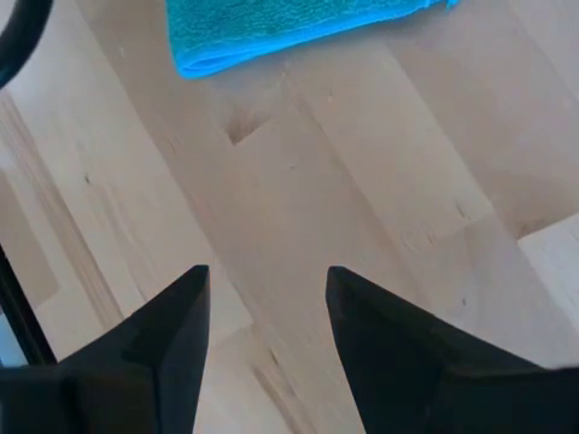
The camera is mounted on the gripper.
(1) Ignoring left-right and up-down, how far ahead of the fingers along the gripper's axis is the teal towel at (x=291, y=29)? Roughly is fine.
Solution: 12 centimetres
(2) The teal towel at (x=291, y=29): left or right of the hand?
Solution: right
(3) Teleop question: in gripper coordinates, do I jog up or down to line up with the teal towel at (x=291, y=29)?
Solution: up
